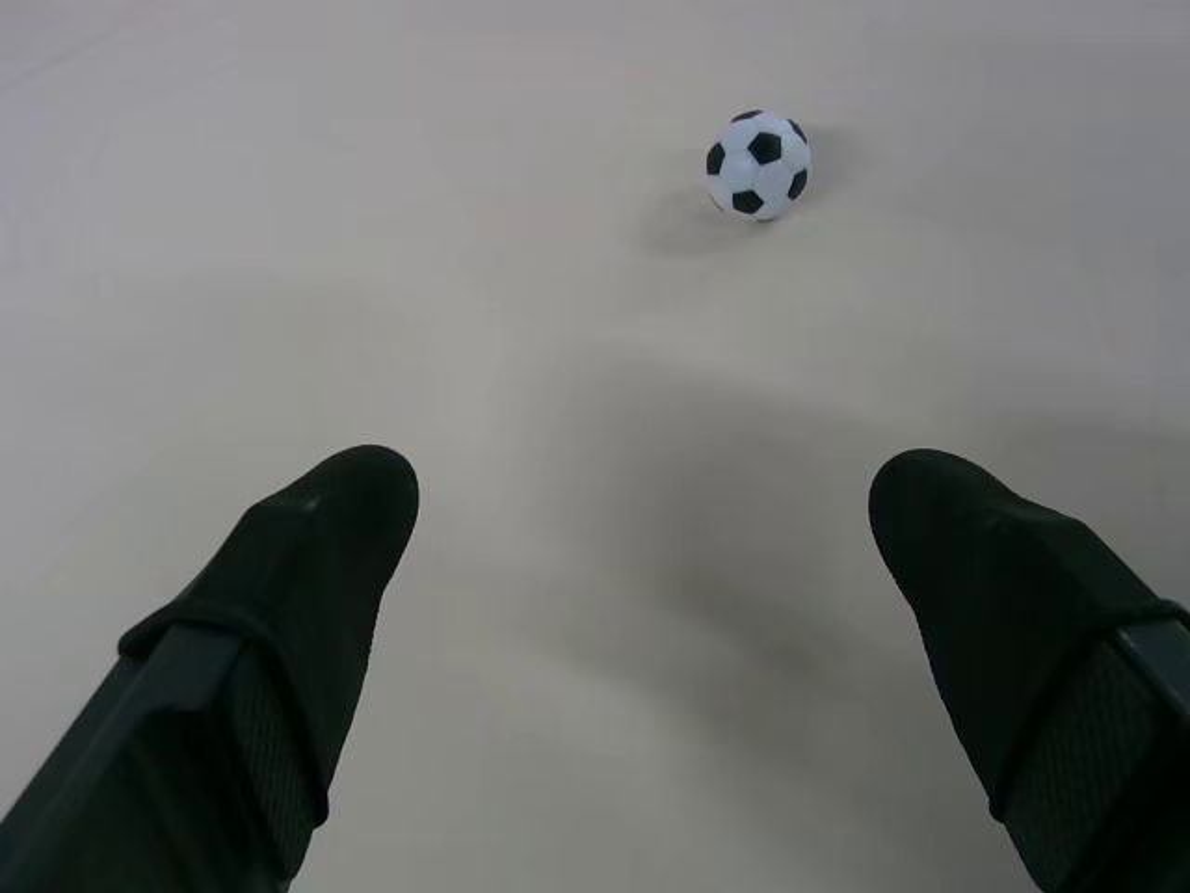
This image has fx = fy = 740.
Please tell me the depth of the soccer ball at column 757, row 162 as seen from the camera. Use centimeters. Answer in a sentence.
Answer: Along the camera's viewing axis, the soccer ball at column 757, row 162 is 16 centimeters out.
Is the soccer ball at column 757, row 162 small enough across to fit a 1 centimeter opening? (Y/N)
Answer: N
